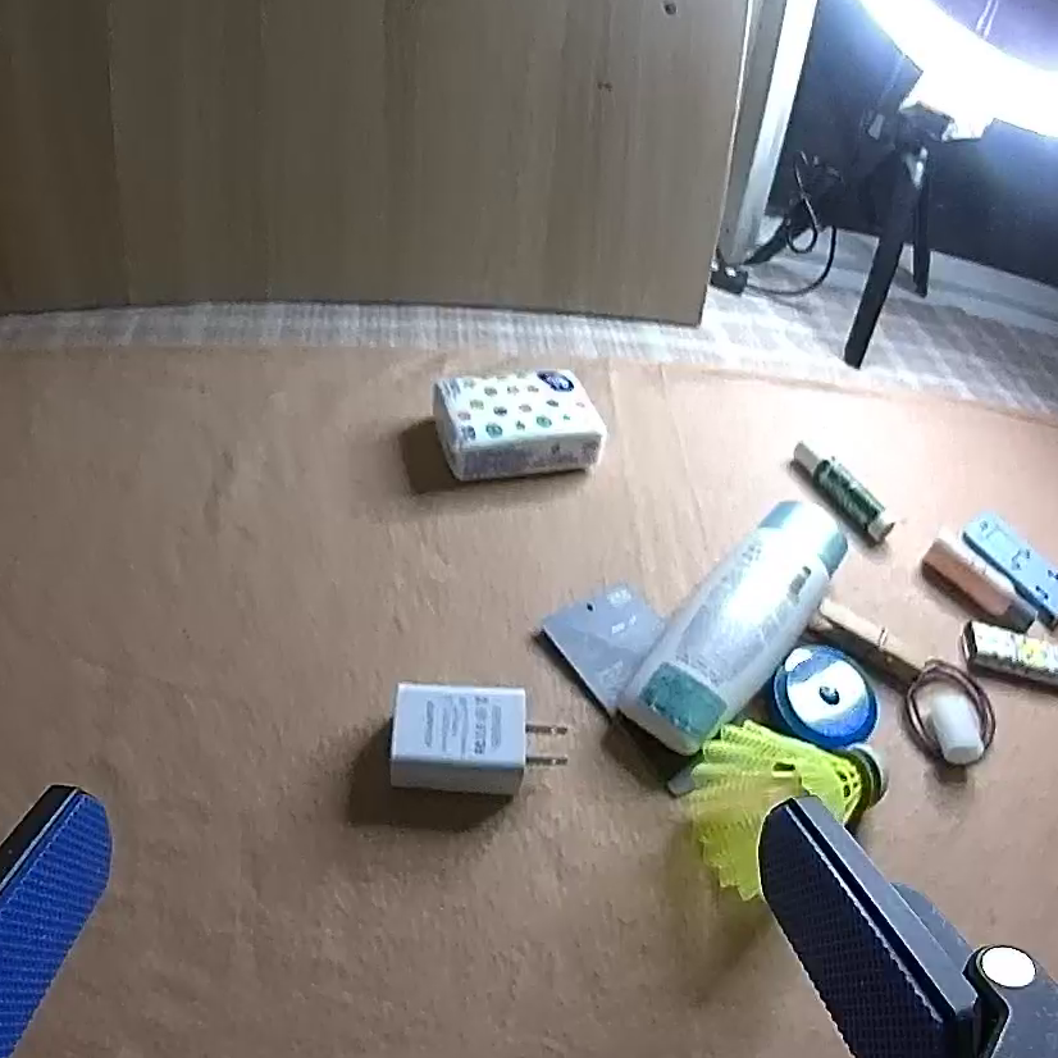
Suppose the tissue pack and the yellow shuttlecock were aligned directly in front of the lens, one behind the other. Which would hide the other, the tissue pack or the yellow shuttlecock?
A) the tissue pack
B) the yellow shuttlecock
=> B) the yellow shuttlecock
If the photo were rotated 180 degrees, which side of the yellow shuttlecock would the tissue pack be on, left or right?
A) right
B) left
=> A) right
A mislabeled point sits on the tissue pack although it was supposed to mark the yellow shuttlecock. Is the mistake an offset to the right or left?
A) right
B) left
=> B) left
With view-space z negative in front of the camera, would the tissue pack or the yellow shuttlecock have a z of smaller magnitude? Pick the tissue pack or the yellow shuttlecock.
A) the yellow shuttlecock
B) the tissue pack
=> A) the yellow shuttlecock
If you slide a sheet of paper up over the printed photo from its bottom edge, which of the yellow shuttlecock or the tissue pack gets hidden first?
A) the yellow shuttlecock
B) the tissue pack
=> A) the yellow shuttlecock
